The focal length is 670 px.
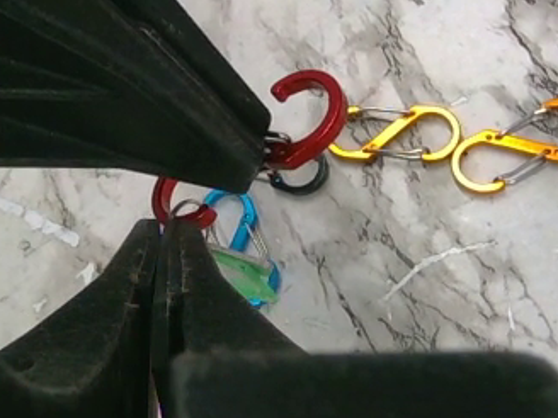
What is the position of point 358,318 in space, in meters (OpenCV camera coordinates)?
(0.027, 0.039, 0.249)

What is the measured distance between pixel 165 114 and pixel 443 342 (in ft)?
0.49

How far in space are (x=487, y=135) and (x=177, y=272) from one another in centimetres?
17.4

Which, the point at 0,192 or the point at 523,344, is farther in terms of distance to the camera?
the point at 0,192

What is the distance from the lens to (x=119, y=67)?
0.374 feet

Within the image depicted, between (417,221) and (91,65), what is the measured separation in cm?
16.3

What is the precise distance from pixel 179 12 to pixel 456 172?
0.15 meters

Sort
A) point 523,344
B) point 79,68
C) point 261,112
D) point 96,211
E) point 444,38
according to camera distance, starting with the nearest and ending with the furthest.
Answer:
point 79,68, point 261,112, point 523,344, point 444,38, point 96,211

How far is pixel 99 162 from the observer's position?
0.14m

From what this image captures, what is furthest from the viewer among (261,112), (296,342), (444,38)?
(444,38)

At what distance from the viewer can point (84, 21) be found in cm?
10.5

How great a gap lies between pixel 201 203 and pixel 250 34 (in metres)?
0.08

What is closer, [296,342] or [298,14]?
[296,342]

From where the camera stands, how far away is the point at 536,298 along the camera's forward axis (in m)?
0.23

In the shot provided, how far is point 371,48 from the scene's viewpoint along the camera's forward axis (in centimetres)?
28.2

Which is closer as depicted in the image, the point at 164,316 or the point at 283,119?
the point at 164,316

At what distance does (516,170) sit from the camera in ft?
0.81

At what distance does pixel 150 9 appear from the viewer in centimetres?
11.8

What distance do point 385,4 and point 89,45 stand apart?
20.3 cm

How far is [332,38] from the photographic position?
0.29 m

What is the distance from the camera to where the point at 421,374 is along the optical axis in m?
0.04

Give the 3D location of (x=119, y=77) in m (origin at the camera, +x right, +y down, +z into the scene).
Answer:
(-0.029, -0.024, 0.118)

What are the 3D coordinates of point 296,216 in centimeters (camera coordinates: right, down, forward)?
(0.6, 0.3, 26.7)
